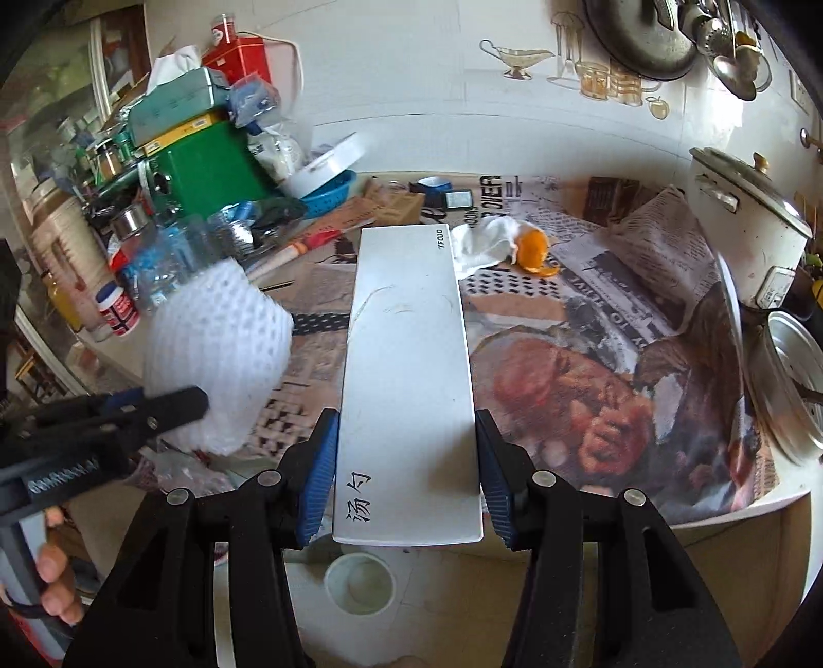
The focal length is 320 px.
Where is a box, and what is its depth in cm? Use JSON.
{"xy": [407, 370], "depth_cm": 12.4}
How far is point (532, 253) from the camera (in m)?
0.36
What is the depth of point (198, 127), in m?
0.40
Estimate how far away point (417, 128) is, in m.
0.51
